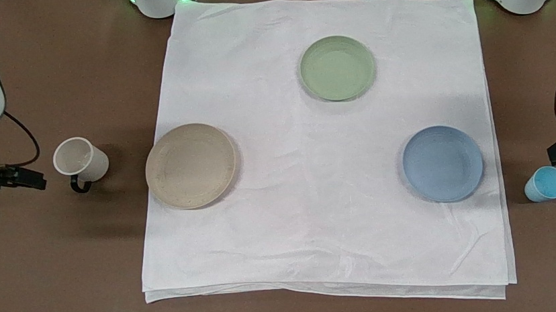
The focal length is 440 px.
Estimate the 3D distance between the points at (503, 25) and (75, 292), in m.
1.30
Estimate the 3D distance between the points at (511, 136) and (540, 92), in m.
0.16
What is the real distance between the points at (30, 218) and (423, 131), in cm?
100.4
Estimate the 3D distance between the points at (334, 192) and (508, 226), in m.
0.43
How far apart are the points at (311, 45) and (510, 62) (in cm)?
54.9
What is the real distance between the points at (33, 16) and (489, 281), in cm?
145.9
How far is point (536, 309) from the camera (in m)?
0.99
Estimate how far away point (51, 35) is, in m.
1.28
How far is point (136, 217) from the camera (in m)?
1.09
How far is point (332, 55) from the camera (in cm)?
123.2
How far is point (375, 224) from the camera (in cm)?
106.1
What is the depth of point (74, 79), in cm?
122.7
